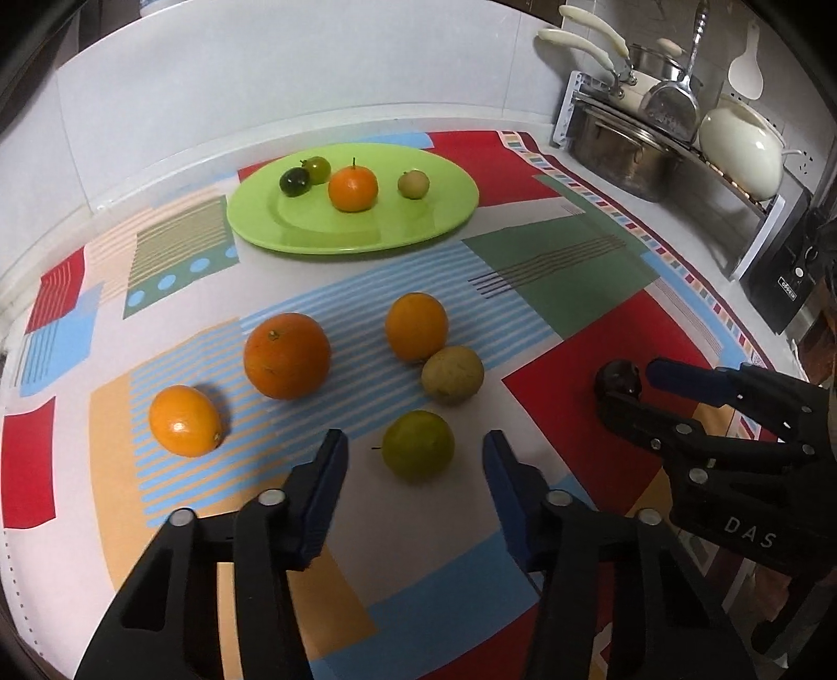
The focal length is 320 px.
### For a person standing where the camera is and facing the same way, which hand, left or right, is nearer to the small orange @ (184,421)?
left

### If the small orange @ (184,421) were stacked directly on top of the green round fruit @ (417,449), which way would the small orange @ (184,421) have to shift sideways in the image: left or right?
right

